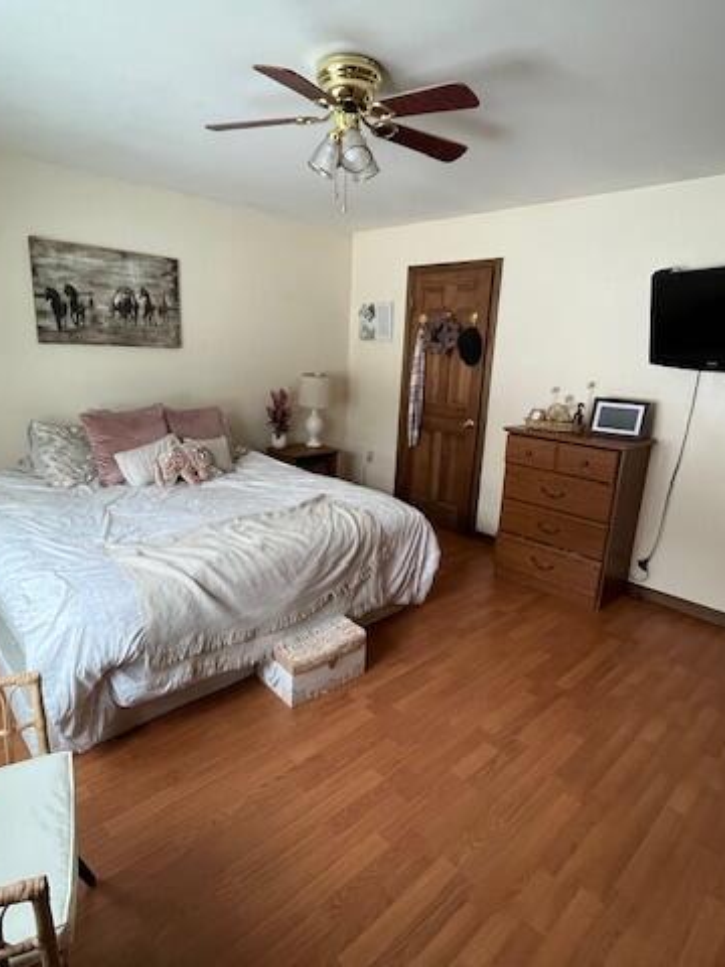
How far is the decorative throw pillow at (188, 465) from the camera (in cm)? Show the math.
Edges: (155, 469), (221, 470)
Actual size ≈ 37.3 cm
Apparent size = √((221 - 155)² + (470 - 469)²) = 66 px
Focal length ≈ 520 px
Distance = focal length × actual size / apparent size = 520 × 37.3 / 66 = 293.9 cm
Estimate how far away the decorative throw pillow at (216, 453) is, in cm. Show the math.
Edges: (187, 438), (228, 472)
Actual size ≈ 33.7 cm
Apparent size = √((228 - 187)² + (472 - 438)²) = 53 px
Distance = focal length × actual size / apparent size = 520 × 33.7 / 53 = 330.6 cm
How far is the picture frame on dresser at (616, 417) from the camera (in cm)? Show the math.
Edges: (590, 414), (650, 420)
Actual size ≈ 34.7 cm
Apparent size = √((650 - 590)² + (420 - 414)²) = 60 px
Distance = focal length × actual size / apparent size = 520 × 34.7 / 60 = 300.7 cm
